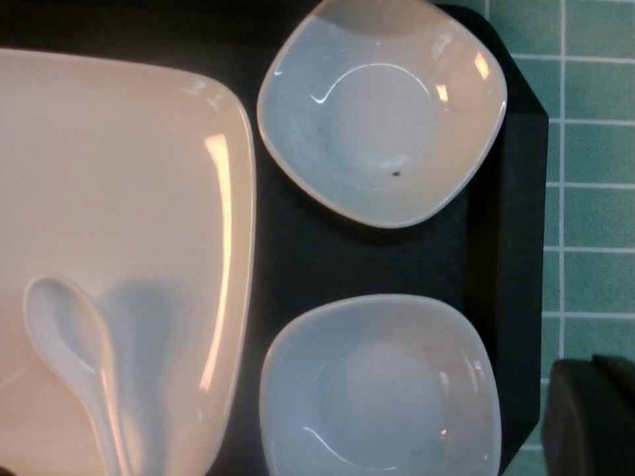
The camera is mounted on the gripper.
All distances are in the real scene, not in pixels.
[request] Find the distance between point 378,169 and point 391,366. A rough figure will do. Say it as you would aloud.
[reply] one hundred sixteen millimetres
[request] Find the distance between point 391,366 and the camera. A rough figure will do. Say it as you would aloud.
[reply] three hundred thirty-eight millimetres
[request] Estimate how far from the lens point 229,132 is. A rough figure will do. Say it as you would aloud.
[reply] three hundred fifty-six millimetres
[request] Taking depth into account, what's the distance between point 524,428 and point 258,315? A rough figure will do. Say it as you would aloud.
[reply] one hundred sixty millimetres
[request] How far back from the lens is point 524,428? A rough figure will do. Say it as you would aloud.
[reply] three hundred thirteen millimetres
[request] How far does the camera sit from point 194,215? A rough figure will do. Say it as you would aloud.
[reply] three hundred fifty-three millimetres
